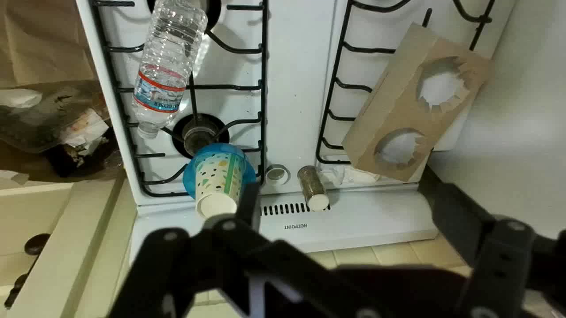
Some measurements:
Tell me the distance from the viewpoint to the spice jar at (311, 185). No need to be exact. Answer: 60 cm
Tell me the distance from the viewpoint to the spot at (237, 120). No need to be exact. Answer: 56 cm
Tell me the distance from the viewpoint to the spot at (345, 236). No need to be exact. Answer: 63 cm
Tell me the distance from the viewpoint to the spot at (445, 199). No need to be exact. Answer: 15 cm
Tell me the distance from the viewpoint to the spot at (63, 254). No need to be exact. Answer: 64 cm
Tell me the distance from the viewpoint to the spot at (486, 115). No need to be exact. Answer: 59 cm
